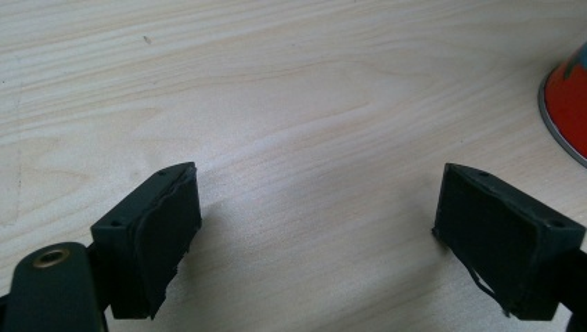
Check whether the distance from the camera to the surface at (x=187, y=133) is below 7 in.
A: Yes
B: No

A: Yes

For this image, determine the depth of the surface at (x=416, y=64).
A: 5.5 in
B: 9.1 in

A: 5.5 in

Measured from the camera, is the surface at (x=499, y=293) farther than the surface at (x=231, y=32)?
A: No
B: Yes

A: No

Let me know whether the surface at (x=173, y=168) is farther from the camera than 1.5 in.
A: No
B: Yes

B: Yes

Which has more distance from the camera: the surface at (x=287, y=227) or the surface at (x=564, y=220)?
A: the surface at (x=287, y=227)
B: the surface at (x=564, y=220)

A: the surface at (x=287, y=227)

